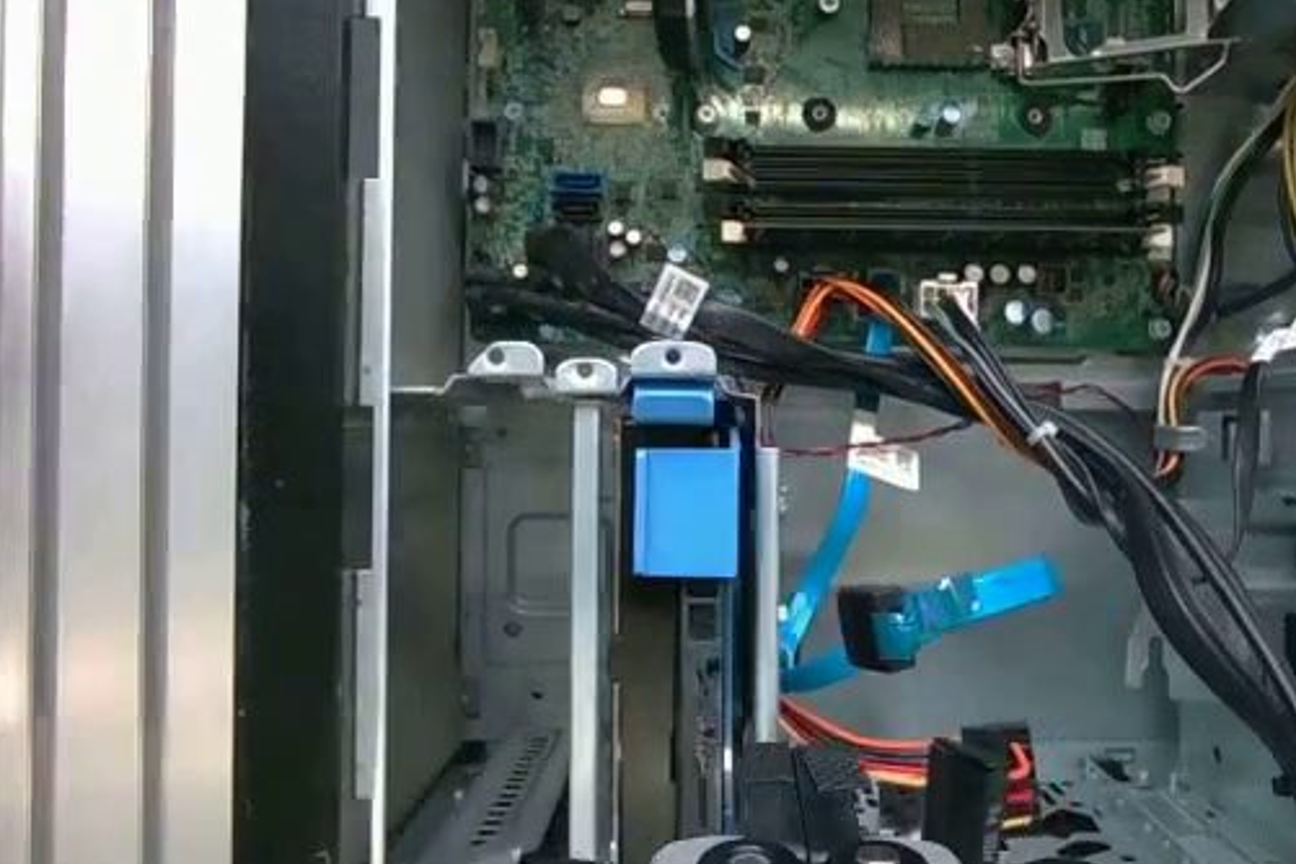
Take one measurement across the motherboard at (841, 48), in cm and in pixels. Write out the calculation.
True size: about 22.1 cm
Edge pixels: (475, 33), (1132, 61)
Size in pixels = sqrt((1132 - 475)^2 + (61 - 33)^2) = 658 px
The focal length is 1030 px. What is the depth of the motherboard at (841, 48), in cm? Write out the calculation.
Depth = focal length * true size / size in pixels = 1030 * 22.1 / 658 = 34.6 cm
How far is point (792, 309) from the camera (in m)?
0.347
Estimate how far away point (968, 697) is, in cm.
36.6
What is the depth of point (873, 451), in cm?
30.2
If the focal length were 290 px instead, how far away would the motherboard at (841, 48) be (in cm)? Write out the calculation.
Depth = focal length * true size / size in pixels = 290 * 22.1 / 658 = 9.7 cm
